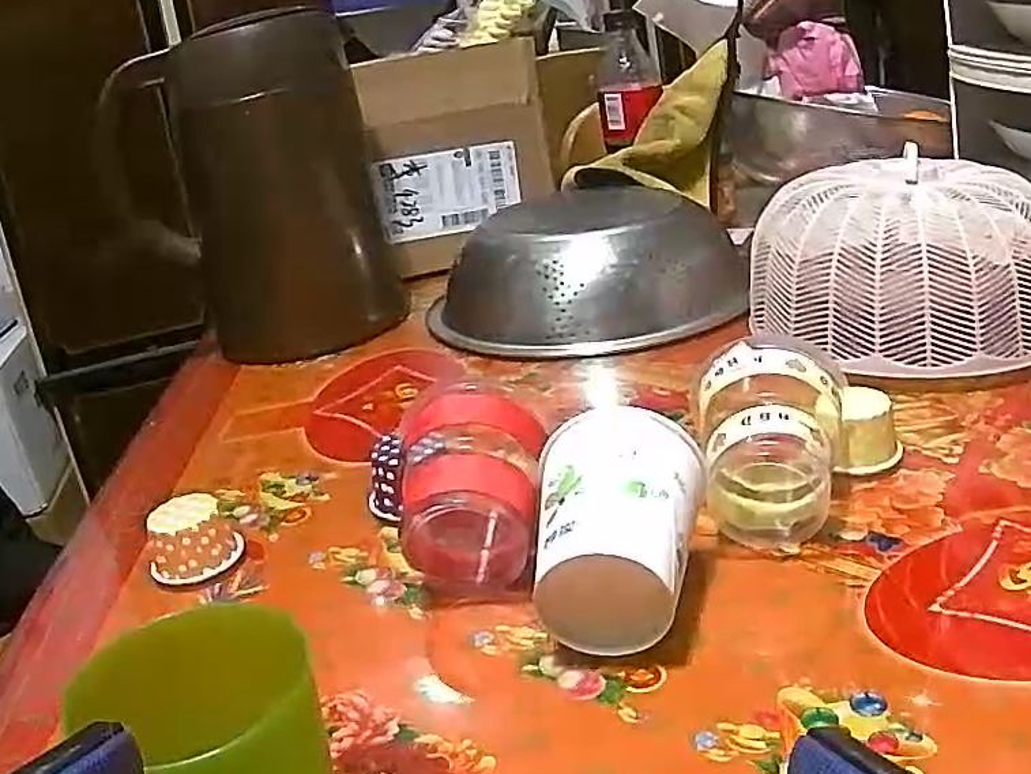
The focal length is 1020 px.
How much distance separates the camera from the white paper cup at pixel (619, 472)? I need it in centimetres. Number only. 37
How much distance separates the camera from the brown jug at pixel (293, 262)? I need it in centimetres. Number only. 71
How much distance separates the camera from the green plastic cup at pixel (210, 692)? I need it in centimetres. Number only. 29
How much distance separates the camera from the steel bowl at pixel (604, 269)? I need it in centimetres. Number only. 66
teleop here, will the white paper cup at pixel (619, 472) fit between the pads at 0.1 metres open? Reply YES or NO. YES
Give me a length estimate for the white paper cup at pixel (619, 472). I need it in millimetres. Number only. 95
